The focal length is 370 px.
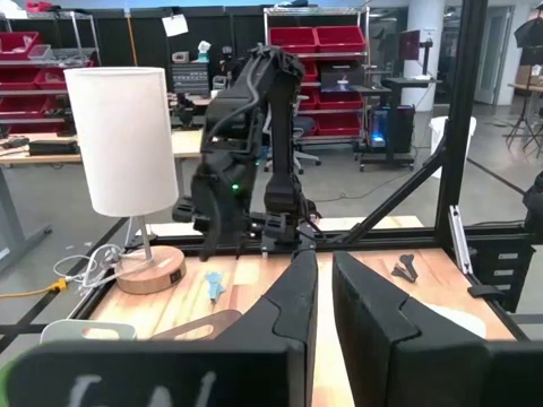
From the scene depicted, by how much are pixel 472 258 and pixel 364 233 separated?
26.6cm

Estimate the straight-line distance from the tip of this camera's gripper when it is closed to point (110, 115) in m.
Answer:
0.584

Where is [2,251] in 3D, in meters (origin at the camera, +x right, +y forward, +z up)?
(-1.839, 2.597, -0.331)

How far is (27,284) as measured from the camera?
7.546ft

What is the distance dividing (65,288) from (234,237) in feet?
6.911

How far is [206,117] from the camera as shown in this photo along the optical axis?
0.521 m

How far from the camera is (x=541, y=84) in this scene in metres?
4.287

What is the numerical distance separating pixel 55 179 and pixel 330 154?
324.3 cm

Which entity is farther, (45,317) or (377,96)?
(377,96)

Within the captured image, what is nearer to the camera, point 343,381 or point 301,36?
point 343,381

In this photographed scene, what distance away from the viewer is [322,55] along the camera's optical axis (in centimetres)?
412.4

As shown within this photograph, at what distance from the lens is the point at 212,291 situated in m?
0.696

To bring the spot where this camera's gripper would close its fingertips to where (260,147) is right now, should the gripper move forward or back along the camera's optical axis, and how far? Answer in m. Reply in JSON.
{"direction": "forward", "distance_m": 0.424}

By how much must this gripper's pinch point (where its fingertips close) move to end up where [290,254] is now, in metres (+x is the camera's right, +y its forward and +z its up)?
(0.027, 0.720, -0.096)

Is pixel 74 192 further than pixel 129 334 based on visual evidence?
Yes

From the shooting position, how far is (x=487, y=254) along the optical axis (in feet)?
2.707

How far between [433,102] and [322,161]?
1637 millimetres

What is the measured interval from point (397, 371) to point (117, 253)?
81.5 cm

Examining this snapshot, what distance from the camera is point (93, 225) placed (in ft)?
10.004

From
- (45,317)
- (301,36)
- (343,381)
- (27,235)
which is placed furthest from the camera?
(301,36)

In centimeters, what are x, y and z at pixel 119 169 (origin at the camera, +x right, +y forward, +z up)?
(-25.7, 63.5, 5.8)

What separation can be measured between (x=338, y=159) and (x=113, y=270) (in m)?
3.868

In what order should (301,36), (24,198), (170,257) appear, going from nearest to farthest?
(170,257)
(24,198)
(301,36)

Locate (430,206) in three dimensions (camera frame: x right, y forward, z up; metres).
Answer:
(1.067, 2.392, -0.019)

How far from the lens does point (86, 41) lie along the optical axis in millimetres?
3992

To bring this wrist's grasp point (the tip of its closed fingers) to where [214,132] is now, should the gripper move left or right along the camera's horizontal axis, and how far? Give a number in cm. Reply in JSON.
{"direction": "left", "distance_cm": 9.4}

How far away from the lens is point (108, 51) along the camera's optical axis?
405.1cm
